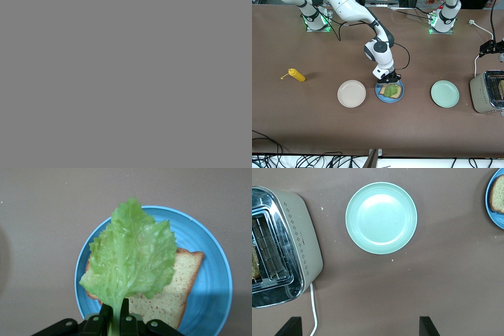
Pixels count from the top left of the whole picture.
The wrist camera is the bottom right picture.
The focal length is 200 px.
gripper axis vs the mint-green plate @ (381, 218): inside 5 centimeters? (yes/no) No.
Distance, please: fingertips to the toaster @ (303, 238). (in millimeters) 348 millimeters.
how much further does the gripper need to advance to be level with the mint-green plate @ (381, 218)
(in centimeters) 41.2 centimeters.
